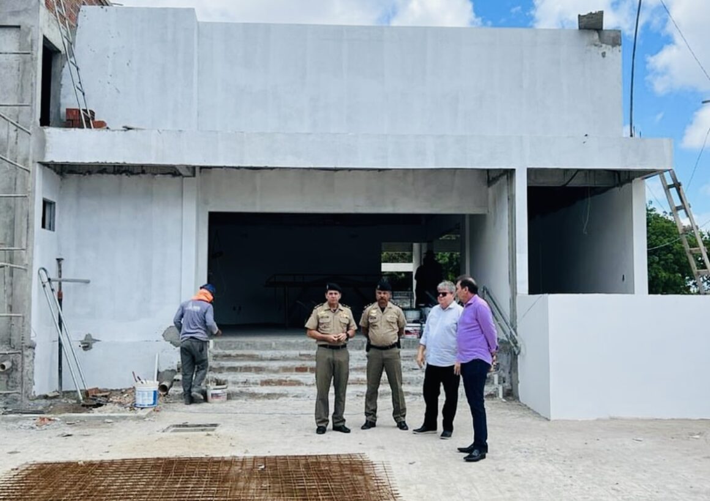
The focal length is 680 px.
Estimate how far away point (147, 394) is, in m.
8.633
